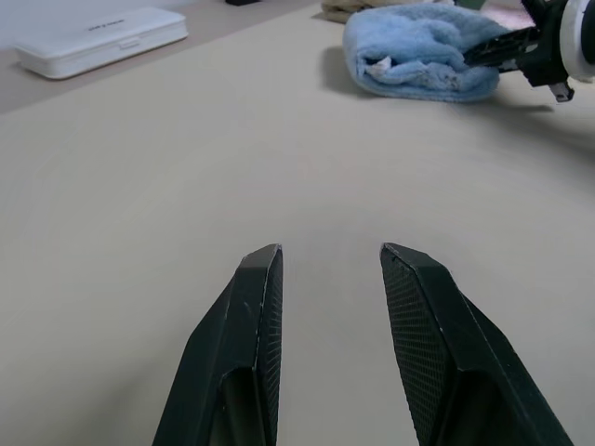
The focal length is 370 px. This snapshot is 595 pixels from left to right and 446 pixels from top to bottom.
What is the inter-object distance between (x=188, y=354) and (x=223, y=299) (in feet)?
0.041

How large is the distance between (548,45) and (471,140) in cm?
9.4

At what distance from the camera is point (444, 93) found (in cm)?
33.9

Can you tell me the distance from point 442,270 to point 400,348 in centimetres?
2.3

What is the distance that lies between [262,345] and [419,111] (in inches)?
12.25

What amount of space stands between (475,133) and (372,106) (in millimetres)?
91

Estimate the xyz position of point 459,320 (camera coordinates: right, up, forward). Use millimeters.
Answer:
(30, -17, 66)

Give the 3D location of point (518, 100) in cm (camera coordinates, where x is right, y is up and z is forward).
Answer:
(20.7, 11.7, 34.0)

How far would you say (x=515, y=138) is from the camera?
0.287m

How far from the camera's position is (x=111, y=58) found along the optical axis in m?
0.423

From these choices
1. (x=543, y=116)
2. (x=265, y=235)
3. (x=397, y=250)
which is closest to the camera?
(x=397, y=250)

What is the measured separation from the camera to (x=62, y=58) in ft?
1.258

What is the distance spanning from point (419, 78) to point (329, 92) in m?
0.084

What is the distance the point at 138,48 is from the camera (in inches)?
17.55

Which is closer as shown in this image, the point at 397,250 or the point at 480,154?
the point at 397,250

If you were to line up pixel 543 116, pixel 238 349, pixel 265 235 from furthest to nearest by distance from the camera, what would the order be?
pixel 543 116 → pixel 265 235 → pixel 238 349

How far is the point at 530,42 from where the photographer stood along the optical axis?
0.966 ft

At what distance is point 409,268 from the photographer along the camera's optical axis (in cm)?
7.9

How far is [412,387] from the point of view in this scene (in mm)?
78

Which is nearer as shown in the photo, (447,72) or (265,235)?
(265,235)

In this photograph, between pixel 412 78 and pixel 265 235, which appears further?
pixel 412 78

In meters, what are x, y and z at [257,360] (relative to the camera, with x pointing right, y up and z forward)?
(-0.007, -0.022, 0.060)

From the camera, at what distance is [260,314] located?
0.221 feet
